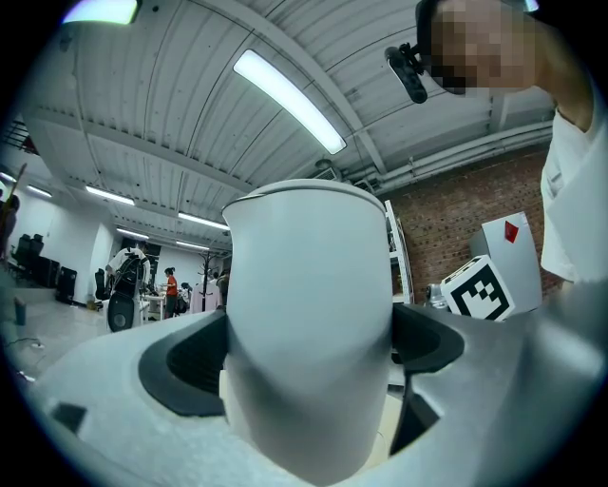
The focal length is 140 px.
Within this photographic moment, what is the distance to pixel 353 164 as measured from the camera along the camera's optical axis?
2.005m

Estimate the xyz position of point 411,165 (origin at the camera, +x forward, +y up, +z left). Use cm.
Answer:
(147.6, 100.1, -134.6)

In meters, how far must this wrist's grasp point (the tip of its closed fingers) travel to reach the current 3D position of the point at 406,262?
1.900

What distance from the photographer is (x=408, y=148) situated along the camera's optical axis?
64.95 inches

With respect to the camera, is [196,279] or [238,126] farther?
[196,279]

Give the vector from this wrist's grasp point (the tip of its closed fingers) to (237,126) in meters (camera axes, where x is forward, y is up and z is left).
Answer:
(1.255, 1.463, 0.863)

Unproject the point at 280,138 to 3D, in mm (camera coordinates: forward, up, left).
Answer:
(1601, 1347, 343)

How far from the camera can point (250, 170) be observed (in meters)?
2.089

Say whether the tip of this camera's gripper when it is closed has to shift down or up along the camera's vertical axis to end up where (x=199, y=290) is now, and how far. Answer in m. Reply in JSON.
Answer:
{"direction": "down", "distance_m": 0.738}

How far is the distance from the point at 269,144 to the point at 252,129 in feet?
0.972

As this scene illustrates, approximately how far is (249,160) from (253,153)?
5.70 inches

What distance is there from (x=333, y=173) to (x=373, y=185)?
0.670 m

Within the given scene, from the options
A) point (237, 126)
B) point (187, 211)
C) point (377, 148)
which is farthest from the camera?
point (187, 211)

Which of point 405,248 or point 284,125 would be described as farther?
point 405,248

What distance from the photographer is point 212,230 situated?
3.998 meters

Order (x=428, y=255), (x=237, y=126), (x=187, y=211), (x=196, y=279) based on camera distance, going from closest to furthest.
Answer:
(x=237, y=126)
(x=428, y=255)
(x=187, y=211)
(x=196, y=279)

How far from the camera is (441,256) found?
142.9cm

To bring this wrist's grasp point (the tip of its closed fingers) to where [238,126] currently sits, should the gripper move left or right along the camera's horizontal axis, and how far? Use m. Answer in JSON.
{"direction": "left", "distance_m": 0.840}

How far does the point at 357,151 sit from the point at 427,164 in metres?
0.982

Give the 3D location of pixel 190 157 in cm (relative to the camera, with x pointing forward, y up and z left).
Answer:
(161.9, 128.6, 176.0)

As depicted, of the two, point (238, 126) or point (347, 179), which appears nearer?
point (238, 126)

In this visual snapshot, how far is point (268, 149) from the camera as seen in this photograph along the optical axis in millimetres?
1753

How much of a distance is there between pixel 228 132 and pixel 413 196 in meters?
2.691

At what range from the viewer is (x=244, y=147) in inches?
66.02

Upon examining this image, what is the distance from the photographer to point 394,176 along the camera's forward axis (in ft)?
5.745

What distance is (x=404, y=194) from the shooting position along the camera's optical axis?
1.897m

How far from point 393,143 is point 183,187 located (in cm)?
372.4
